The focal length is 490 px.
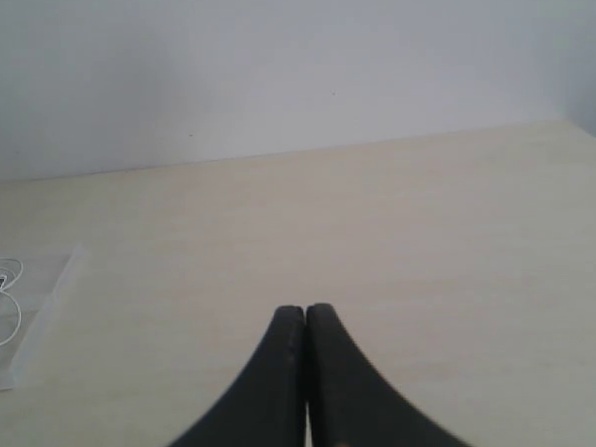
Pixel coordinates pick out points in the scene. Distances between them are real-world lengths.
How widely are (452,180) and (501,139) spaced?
0.136m

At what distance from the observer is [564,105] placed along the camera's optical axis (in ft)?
2.190

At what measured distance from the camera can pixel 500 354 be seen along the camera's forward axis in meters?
0.354

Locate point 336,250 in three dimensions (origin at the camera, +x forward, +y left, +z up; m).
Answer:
(0.477, -0.038, -0.026)

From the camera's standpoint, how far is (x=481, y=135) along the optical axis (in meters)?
0.669

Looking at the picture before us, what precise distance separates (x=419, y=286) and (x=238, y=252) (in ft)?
0.587

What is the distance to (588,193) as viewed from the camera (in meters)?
0.523

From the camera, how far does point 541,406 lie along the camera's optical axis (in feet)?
1.043

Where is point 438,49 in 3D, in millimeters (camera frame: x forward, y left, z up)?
(611, -176, 219)

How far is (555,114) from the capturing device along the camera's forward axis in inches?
26.62

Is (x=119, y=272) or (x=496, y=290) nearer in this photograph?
(x=496, y=290)

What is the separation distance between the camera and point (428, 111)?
2.169ft

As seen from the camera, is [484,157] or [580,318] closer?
[580,318]

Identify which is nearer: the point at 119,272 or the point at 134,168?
the point at 119,272

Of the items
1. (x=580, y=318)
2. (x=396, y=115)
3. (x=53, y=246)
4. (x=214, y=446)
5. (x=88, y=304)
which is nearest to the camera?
(x=214, y=446)

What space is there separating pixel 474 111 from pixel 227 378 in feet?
1.631

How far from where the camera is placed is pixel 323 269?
1.488ft

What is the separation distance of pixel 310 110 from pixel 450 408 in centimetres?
43.4

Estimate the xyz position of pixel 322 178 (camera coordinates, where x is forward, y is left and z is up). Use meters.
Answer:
(0.606, -0.031, 0.056)

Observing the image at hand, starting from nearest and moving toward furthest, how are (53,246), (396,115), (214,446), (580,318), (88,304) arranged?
1. (214,446)
2. (580,318)
3. (88,304)
4. (53,246)
5. (396,115)

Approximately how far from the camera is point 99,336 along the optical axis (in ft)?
1.339

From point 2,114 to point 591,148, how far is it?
29.52 inches

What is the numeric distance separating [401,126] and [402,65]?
87 mm
